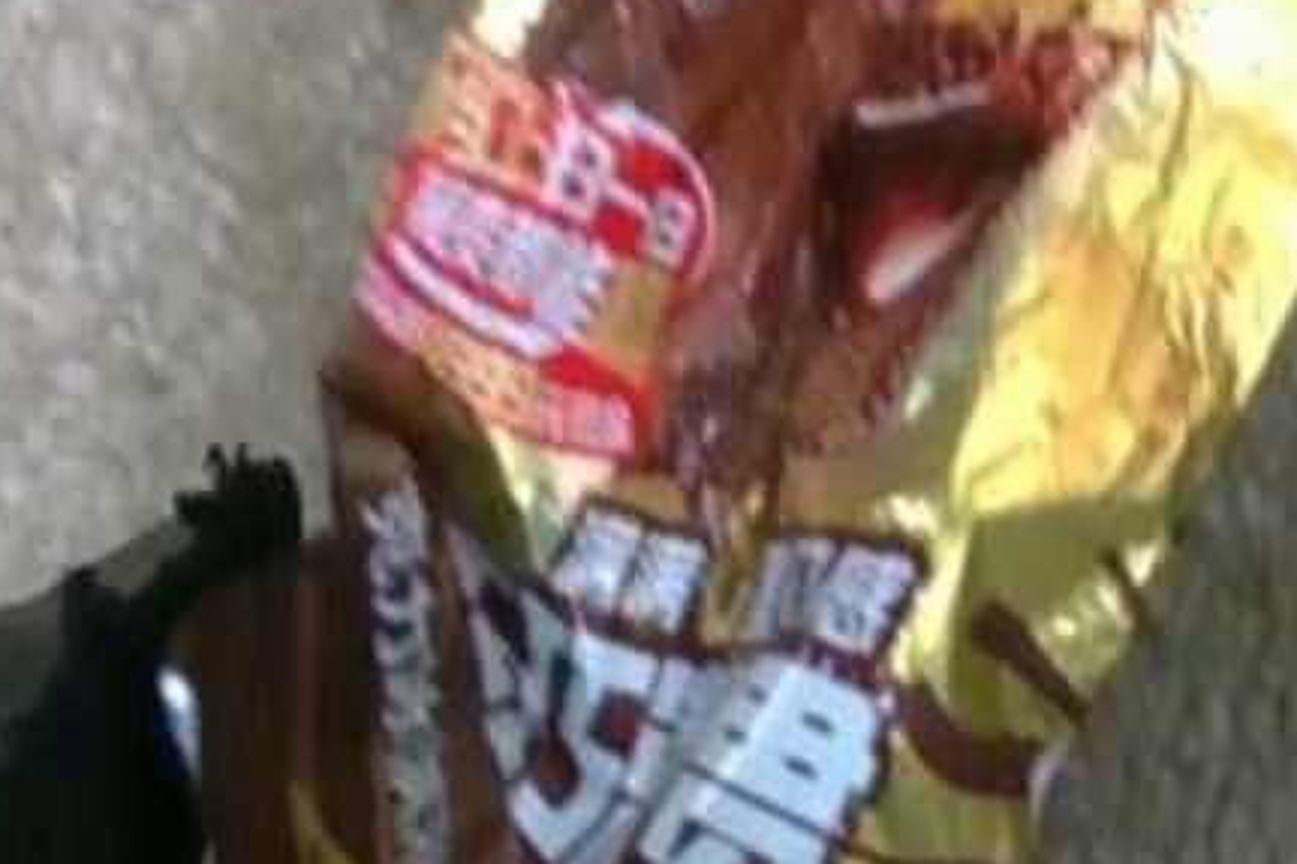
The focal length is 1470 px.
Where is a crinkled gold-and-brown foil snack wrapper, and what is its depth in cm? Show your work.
Position in the image: (838, 422)
Opposite edges: (400, 149), (1186, 491)
Apparent size = sqrt((1186 - 400)**2 + (491 - 149)**2) = 857 px
Physical size ~ 5.9 cm
Distance from the camera = focal length * physical size / apparent size = 1470 * 5.9 / 857 = 10.1 cm
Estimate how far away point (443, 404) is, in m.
0.11
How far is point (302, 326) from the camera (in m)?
0.13
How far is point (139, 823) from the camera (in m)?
0.10
